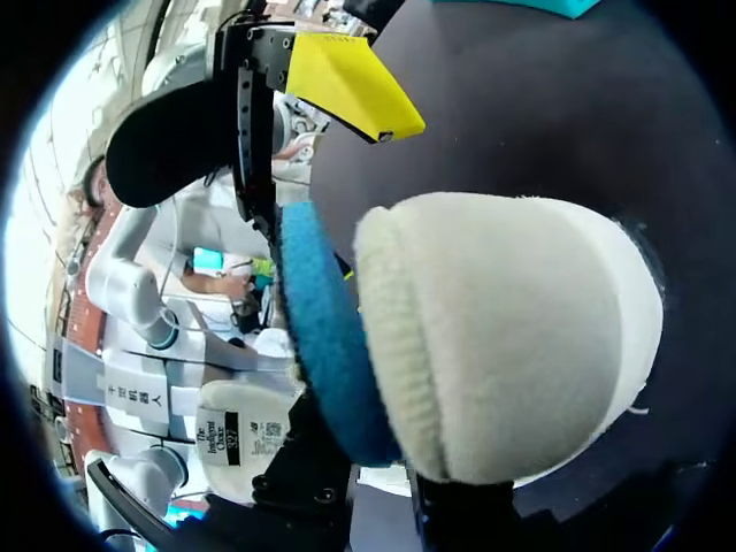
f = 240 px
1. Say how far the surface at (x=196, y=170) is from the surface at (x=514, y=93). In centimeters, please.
That's roughly 22.4 cm.
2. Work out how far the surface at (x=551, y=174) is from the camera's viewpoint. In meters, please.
0.106 m or so.
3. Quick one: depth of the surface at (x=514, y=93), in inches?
It's 4.7 in away.
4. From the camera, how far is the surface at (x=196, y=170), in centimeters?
I'd say 10.2 cm.
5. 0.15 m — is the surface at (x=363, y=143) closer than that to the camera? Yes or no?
no
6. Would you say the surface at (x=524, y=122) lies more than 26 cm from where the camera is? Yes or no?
no
